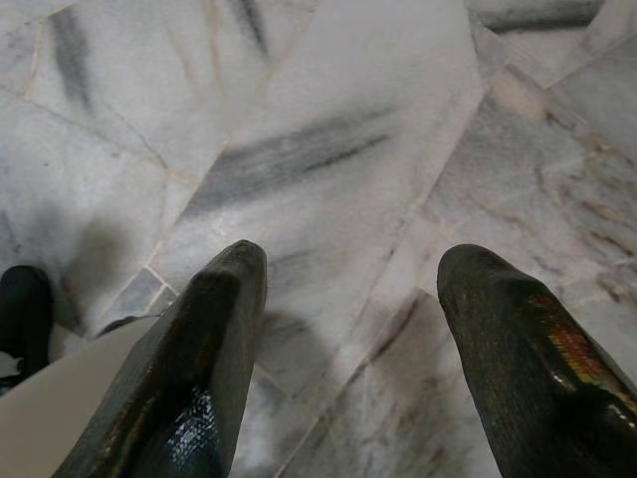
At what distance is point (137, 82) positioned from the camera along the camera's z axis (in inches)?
24.67

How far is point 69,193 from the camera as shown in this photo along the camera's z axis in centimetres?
61.2

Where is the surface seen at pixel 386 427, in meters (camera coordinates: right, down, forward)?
(0.110, 0.317, 0.653)

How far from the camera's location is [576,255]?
2.285 feet

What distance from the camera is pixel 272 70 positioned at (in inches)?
25.43

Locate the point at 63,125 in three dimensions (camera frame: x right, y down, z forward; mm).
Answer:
(-391, -163, 614)

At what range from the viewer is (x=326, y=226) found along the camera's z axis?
64.7cm

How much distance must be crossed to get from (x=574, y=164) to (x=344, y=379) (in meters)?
0.539

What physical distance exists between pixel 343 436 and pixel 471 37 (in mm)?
694

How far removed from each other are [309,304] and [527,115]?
0.490 metres

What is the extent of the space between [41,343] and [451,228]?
64.8 cm

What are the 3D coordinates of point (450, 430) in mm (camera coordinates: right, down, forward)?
(217, 326, 662)

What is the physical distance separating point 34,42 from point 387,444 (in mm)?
838

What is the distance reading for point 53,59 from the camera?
61.6 centimetres

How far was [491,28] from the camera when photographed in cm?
68.6

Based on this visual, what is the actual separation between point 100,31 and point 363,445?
2.545 ft

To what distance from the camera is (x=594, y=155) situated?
2.305 ft

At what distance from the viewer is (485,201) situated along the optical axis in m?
0.679
